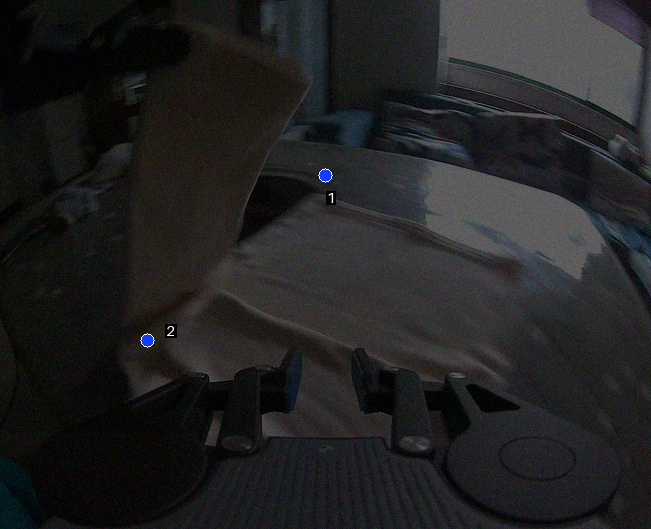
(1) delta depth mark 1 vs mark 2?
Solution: 27.5 cm more distance.
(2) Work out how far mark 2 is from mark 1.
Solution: Straight line: 38.2 cm.
